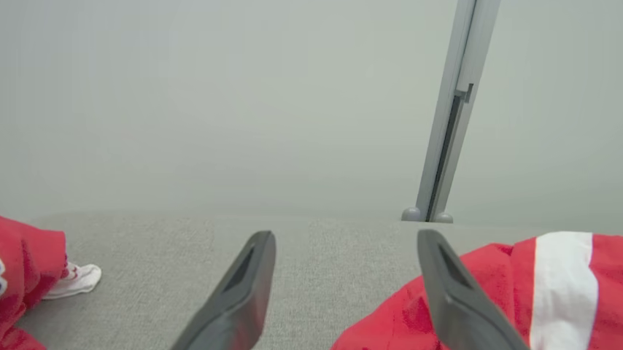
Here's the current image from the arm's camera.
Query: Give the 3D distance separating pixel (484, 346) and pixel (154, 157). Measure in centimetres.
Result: about 75.8 cm
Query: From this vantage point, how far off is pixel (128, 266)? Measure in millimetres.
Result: about 325 mm
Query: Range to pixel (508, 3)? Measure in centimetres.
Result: about 59.2 cm
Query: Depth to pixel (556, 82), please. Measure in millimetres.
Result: about 627 mm
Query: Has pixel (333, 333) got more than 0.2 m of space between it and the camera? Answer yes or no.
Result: yes
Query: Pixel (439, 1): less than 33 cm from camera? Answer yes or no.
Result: no
